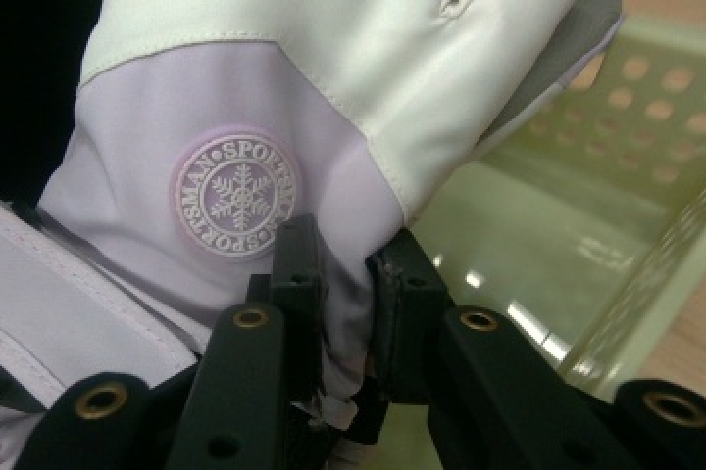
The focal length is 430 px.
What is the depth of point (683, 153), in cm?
18.2
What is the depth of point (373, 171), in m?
0.09
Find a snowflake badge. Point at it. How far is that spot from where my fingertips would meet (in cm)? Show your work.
Where the fingertips would meet: pixel (331, 259), depth ≈ 11.2 cm
Snowflake badge: pixel (236, 190), depth ≈ 8.6 cm
Forward = object depth − fingertip depth = 8.6 − 11.2 = -2.6 cm
Right of the fingertips ≈ -2.1 cm
Down from the fingertips ≈ -1.5 cm
Straight-line distance = √(forward² + right² + down²) = √((-2.6)² + (-2.1)² + (-1.5)²) = 3.7 cm
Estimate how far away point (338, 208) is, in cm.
8.9
